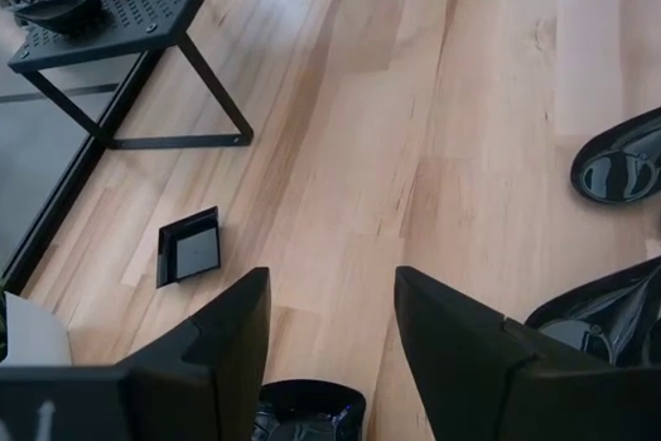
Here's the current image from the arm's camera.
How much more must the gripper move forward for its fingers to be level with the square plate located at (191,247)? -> 238 mm
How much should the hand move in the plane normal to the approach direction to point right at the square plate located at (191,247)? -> Left 107 mm, then down 94 mm
